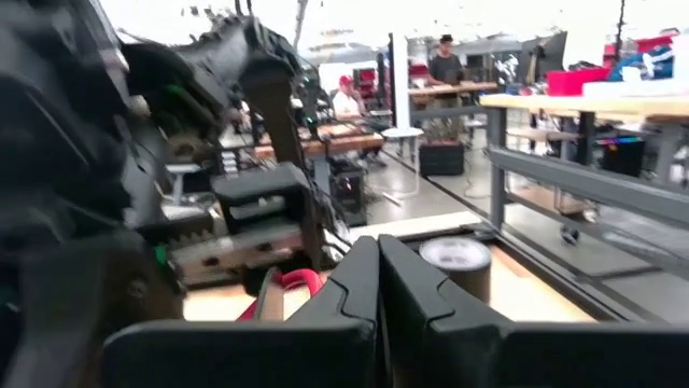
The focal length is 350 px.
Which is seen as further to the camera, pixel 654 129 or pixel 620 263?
pixel 654 129

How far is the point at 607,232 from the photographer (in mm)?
1381

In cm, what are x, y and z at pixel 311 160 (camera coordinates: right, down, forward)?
(-19.5, -19.0, 216.0)

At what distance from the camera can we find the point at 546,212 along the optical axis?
174.9 cm

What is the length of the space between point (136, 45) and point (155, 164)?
7.5cm

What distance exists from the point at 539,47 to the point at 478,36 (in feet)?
5.335

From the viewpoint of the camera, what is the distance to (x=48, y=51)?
0.101 m

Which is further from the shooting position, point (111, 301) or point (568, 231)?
point (568, 231)

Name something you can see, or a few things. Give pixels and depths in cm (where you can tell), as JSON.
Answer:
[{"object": "grey tape roll", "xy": [457, 257], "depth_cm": 52.0}, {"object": "red cord", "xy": [309, 277]}]

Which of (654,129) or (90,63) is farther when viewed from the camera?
(654,129)

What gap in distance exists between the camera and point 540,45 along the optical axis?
345.3 cm

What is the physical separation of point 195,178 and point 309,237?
262.1cm

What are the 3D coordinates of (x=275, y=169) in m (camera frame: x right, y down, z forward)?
(-0.026, -0.008, 0.134)

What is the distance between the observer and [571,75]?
54.82 inches

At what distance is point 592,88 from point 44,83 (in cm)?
158.8

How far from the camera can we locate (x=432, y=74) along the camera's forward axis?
16.479 feet

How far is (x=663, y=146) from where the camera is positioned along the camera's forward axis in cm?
267.4

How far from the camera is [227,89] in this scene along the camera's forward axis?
0.249 m
